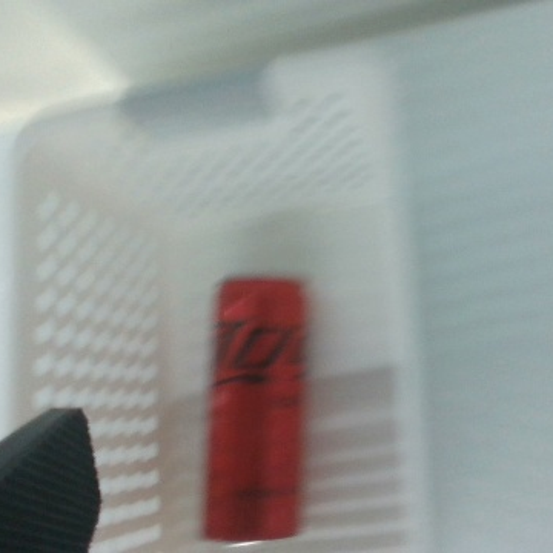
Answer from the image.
Query: If this shot were displayed unmirrored, unlike a selfie preview, is the white perforated dustbin seen at (76, 292) on the left or right of the red can seen at (255, 403)?
Result: left
Query: Would the white perforated dustbin seen at (76, 292) mostly fit inside a crop of the image's right half?
Result: no
